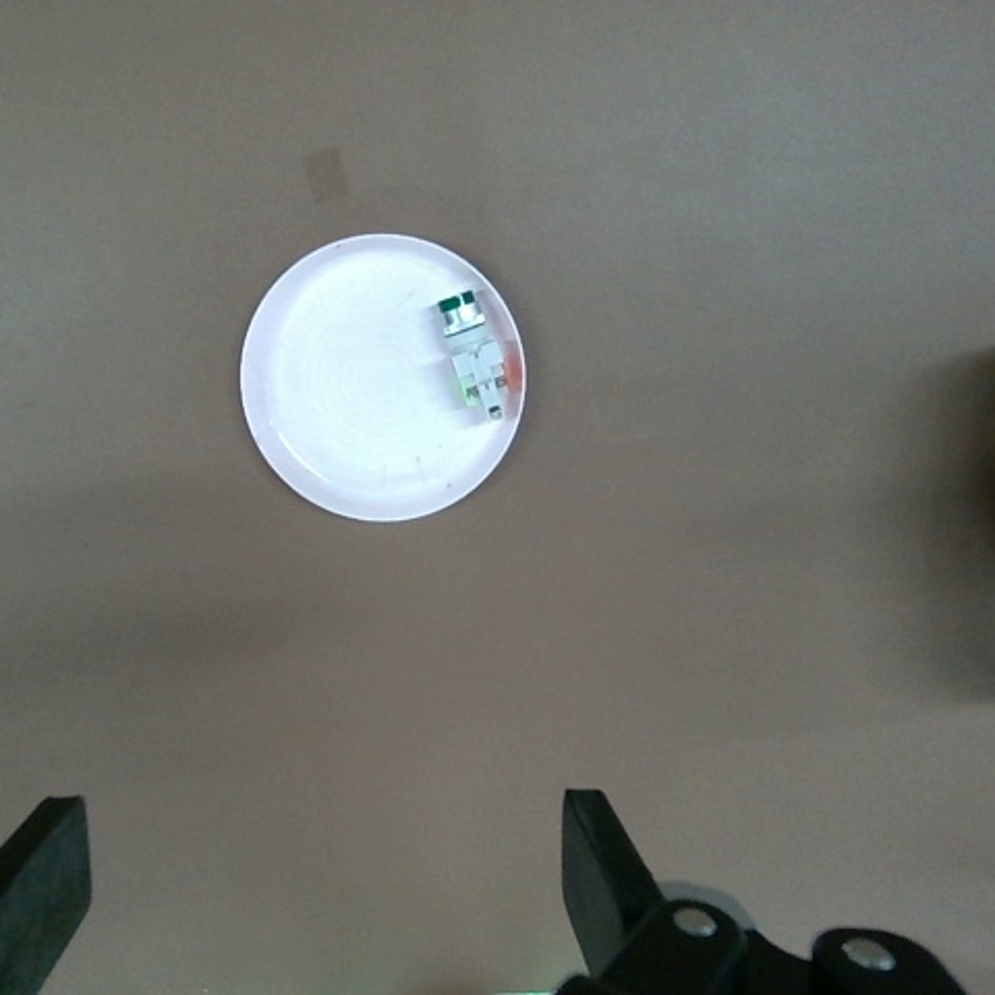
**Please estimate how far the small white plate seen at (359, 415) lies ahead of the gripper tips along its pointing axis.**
That'd be 0.386 m.

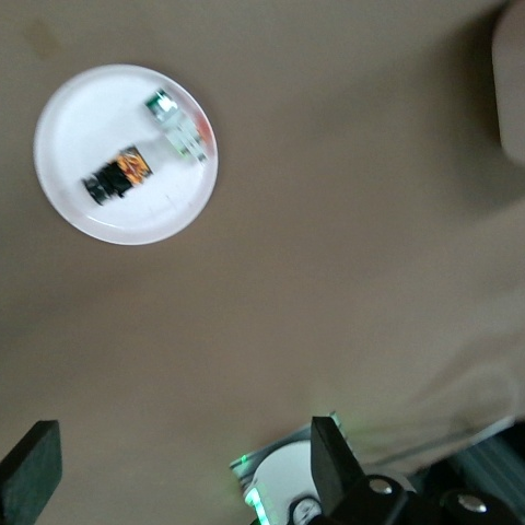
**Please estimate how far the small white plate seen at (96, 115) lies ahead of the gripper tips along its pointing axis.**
That'd be 0.282 m.

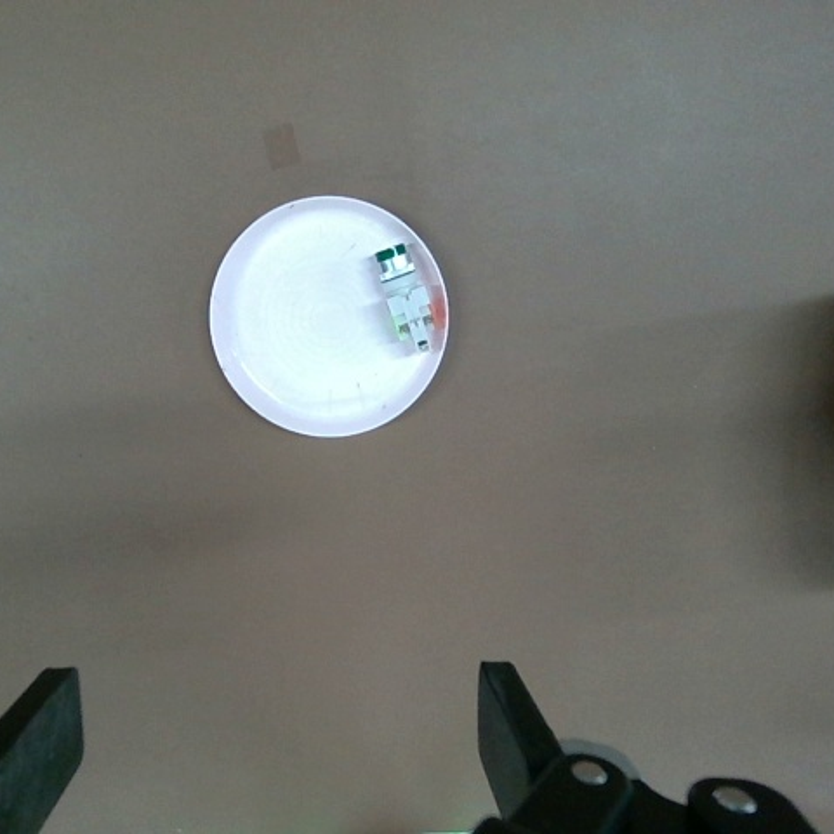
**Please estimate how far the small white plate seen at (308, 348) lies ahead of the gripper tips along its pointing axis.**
That'd be 0.386 m.

